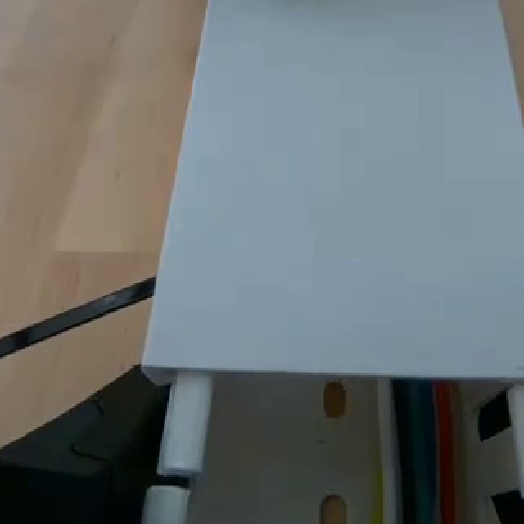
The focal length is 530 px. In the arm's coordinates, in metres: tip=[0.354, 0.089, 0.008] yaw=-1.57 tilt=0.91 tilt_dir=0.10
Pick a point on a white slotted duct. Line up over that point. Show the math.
White slotted duct: pixel (267, 470)
Going straight down, the gripper lands at: (340, 363)
Gap right in the picture ≈ -0.018 m
Gap up in the picture ≈ -0.018 m
Picture right, in the arm's axes = (cos(yaw), sin(yaw)) = (cos(-1.57), sin(-1.57)) = (0.001, -1.000)
Picture up, in the arm's axes = (-sin(yaw), cos(yaw)) = (1.000, 0.001)
Move = gap right × picture right + gap up × picture up = -0.018 × (0.001, -1.000) + (-0.018) × (1.000, 0.001) = (-0.018, 0.018) m
Goal = tip + move = (0.354, 0.089) + (-0.018, 0.018) = (0.336, 0.107) m
Length of the move = √((-0.018)² + 0.018²) = 0.025 m
Lined up before the move (within 0.02 m)? 0.025 ≥ 0.02, so no
